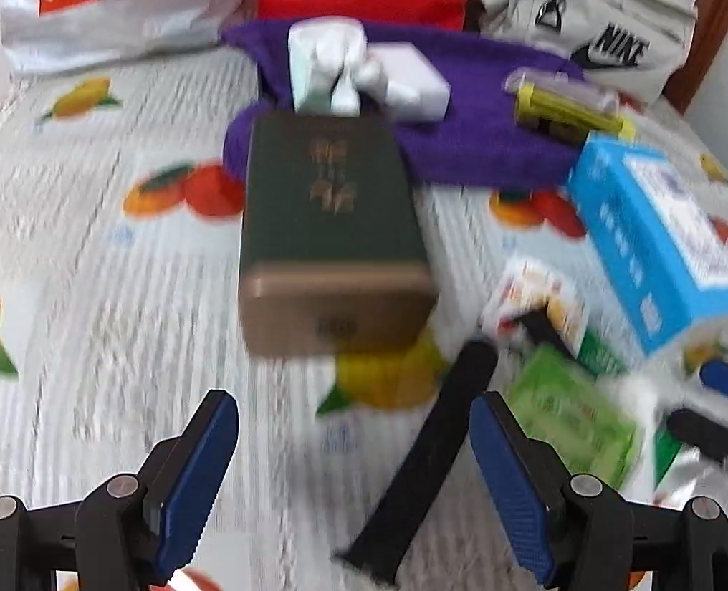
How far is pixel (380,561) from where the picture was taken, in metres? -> About 0.162m
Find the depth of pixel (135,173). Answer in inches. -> About 10.3in
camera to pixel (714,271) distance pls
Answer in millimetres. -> About 221mm
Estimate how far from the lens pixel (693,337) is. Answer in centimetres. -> About 22.6cm
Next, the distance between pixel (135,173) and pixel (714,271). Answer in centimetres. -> About 39.3cm
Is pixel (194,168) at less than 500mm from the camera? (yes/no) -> Yes
